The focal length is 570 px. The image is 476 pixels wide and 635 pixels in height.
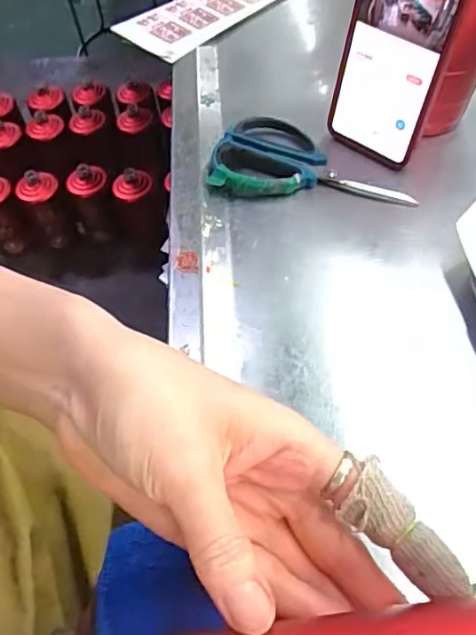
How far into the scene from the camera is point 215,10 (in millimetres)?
601

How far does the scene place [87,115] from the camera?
3.985ft

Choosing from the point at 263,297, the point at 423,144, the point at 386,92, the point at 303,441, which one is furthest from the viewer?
the point at 423,144

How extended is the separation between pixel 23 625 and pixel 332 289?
274 millimetres

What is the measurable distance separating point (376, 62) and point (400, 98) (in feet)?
0.109

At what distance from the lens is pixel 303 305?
1.280ft

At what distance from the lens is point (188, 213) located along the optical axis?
0.436 meters

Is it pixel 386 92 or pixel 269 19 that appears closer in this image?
pixel 386 92

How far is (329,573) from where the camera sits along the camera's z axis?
225 mm

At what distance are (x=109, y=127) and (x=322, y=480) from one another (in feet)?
3.654

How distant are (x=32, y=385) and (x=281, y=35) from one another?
1.877ft

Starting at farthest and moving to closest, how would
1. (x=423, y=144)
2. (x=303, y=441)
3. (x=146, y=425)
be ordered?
(x=423, y=144) → (x=303, y=441) → (x=146, y=425)

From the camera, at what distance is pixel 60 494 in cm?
42.0

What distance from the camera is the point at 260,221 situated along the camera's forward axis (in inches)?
17.14

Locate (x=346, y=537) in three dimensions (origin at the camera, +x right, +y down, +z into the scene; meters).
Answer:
(0.043, 0.087, 0.224)

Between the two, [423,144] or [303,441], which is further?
[423,144]

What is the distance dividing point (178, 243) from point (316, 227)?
0.106 meters

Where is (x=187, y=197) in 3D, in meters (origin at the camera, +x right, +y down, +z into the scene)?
(-0.039, -0.095, 0.449)

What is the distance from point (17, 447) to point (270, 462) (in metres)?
0.307

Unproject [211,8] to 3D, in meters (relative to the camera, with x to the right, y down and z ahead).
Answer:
(-0.028, -0.332, 0.608)

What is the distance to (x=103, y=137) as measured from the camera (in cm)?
118.3

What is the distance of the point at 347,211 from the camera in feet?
1.447

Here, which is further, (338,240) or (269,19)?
(269,19)
